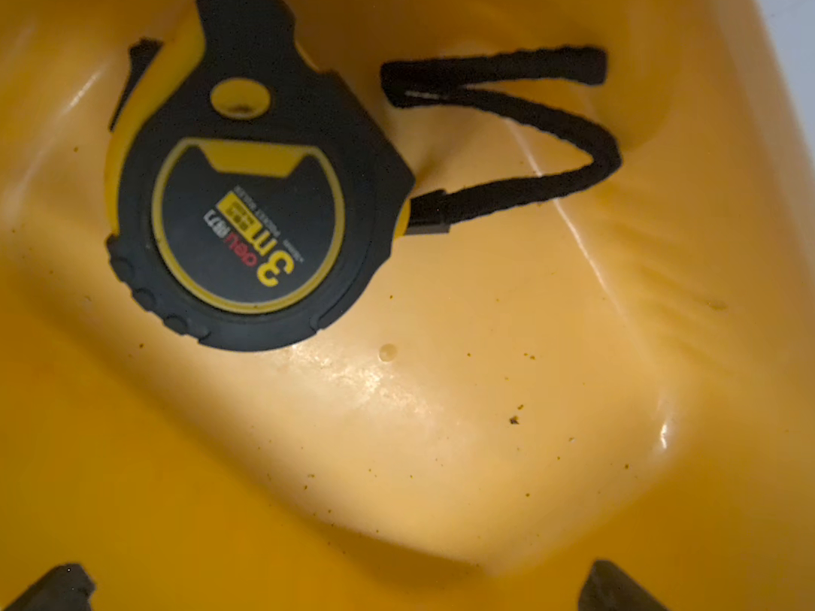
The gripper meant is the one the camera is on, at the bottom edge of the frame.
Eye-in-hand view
forward reach from the fingertips to the black tape measure at column 261, row 180:
4 cm
hand-cam up/down offset from the tool axis to the black tape measure at column 261, row 180:
up by 6 cm
the black tape measure at column 261, row 180 left/right of gripper:
left
